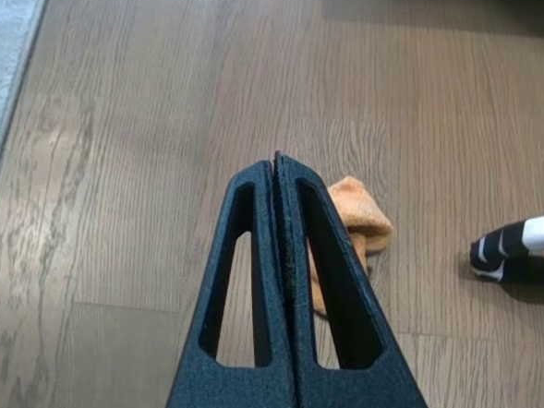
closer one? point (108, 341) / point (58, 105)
point (108, 341)

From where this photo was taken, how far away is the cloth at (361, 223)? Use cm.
71.4

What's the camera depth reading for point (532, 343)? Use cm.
73.3

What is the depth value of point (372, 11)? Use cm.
94.8

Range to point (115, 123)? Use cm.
80.8

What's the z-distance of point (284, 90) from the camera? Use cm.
86.1

